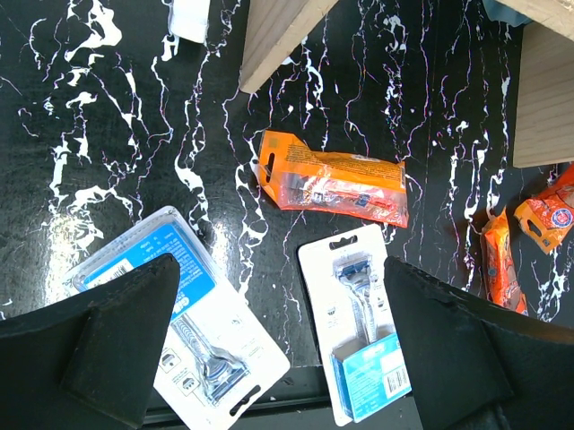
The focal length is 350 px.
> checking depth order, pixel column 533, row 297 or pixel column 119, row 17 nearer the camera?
pixel column 119, row 17
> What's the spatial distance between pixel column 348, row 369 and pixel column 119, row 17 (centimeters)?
38
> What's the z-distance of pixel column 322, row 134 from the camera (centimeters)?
36
